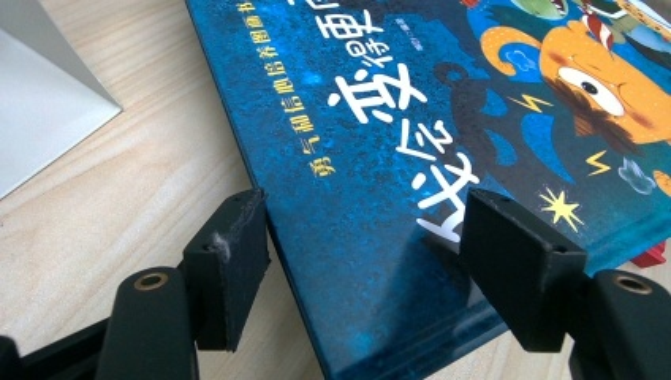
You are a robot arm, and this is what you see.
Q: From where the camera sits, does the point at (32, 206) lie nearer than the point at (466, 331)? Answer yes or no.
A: No.
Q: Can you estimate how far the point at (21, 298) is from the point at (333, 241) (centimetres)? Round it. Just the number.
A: 11
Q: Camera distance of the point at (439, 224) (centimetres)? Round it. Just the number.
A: 11
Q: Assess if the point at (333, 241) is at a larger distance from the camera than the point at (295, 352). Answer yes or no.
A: No.
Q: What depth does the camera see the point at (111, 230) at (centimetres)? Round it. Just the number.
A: 13
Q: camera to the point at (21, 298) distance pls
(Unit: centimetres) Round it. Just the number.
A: 11
